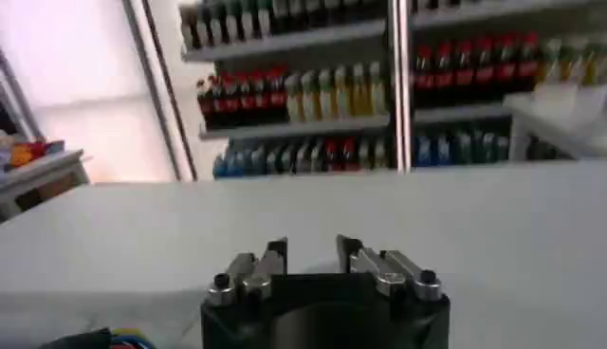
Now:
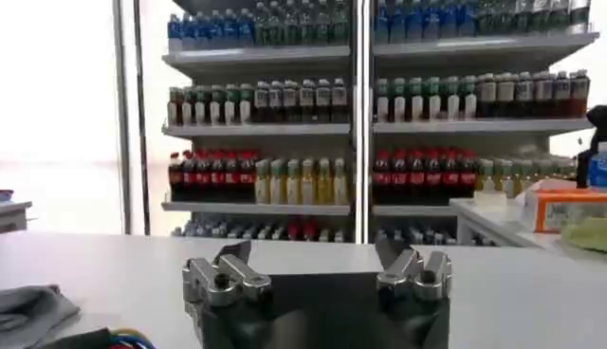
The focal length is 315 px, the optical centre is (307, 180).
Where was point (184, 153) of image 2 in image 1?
[209, 78]
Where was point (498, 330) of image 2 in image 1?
[576, 271]
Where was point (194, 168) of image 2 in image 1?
[223, 94]
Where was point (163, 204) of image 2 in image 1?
[200, 135]
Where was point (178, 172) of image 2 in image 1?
[207, 100]
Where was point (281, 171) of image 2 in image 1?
[312, 86]
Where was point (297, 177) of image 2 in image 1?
[330, 91]
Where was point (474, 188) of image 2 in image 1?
[535, 80]
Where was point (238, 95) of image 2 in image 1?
[254, 4]
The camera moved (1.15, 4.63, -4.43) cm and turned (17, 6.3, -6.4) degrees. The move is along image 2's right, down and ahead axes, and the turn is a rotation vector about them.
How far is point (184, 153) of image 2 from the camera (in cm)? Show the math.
Same point in image 1: (209, 78)
Lens distortion: small
Without the rotation = (209, 78) rotated by (-17, -6.3, 6.4) degrees = (183, 161)
Parallax in y = 161 − 153 = 8 px, too small to triangulate
Estimated depth ≈ 160.6 cm
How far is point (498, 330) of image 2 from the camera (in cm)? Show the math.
Same point in image 1: (576, 271)
Lens distortion: small
Without the rotation = (576, 271) rotated by (-17, -6.3, 6.4) degrees = (538, 403)
Parallax in y = 403 − 330 = 73 px
Pixels from centre = 403 − 180 = 223 px
Depth = (focal length × move down − pixels from centre × move ahead) / parallax = (315 × 4.63 − 223 × (-4.43)) / 73 = (1458.45 − (-987.89)) / 73 = 2446.34 / 73 = 33.5 cm
